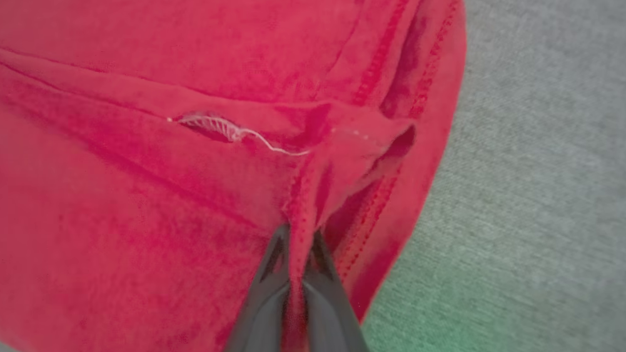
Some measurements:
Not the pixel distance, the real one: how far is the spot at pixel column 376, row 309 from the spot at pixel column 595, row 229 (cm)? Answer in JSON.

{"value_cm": 7.4}

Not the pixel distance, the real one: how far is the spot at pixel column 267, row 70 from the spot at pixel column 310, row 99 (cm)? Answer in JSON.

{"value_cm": 2.0}

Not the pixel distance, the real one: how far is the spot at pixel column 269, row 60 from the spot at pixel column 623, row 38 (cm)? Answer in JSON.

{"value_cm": 13.1}

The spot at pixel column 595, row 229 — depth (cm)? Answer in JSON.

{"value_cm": 10.3}

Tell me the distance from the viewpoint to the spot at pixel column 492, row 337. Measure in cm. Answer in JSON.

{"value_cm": 9.9}

